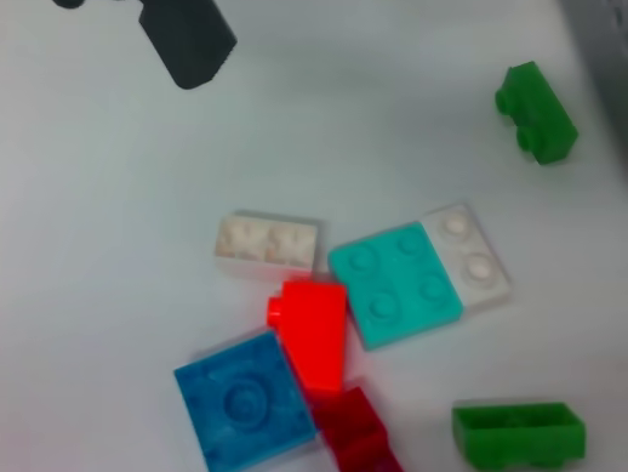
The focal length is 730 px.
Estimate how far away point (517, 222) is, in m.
0.24
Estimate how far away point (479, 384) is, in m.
0.21
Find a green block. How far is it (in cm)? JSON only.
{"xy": [526, 98], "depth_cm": 24.2}
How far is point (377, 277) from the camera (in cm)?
22.3
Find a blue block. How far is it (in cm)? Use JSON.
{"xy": [249, 414], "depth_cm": 20.9}
